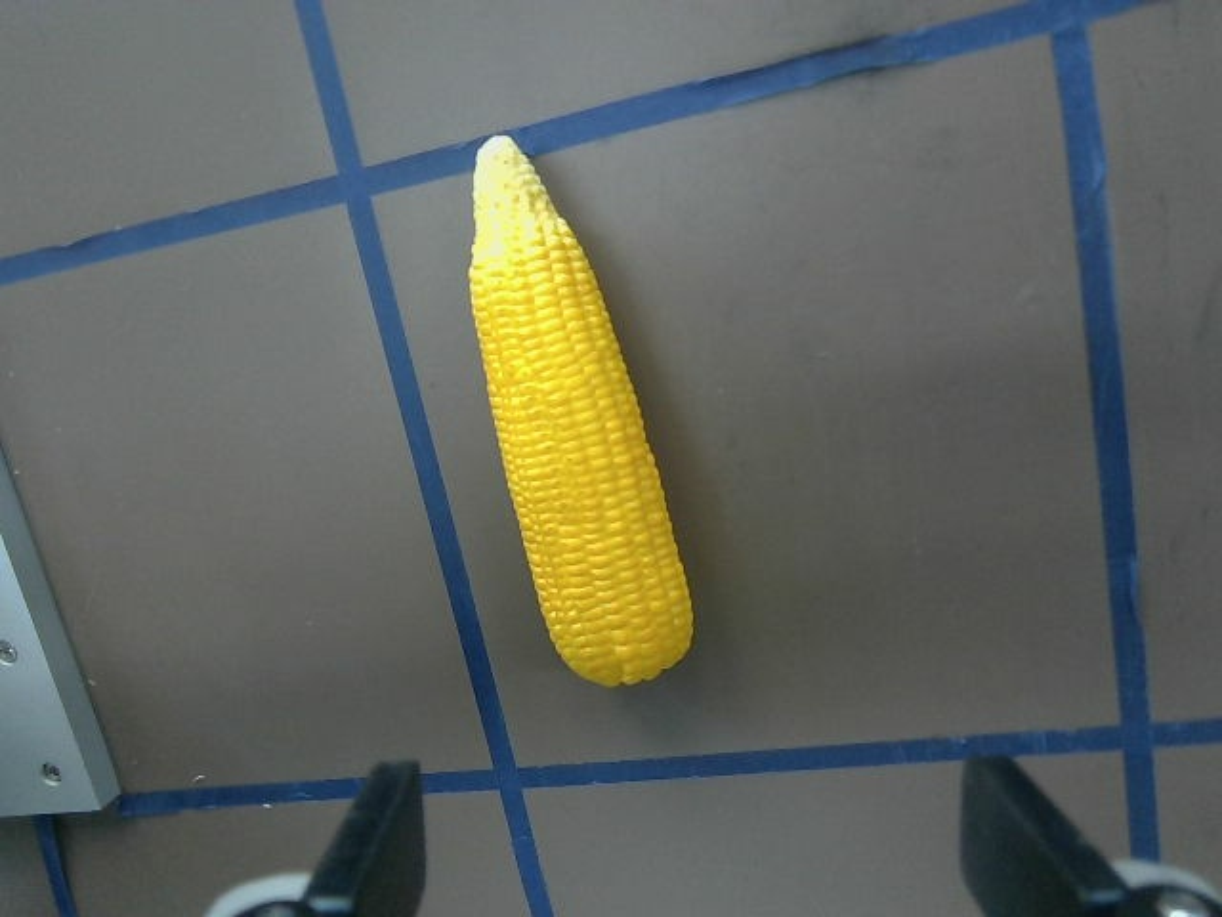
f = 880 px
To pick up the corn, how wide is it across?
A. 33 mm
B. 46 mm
B. 46 mm
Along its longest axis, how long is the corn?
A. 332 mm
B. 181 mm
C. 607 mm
B. 181 mm
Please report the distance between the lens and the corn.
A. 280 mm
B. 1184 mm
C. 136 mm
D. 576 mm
A. 280 mm
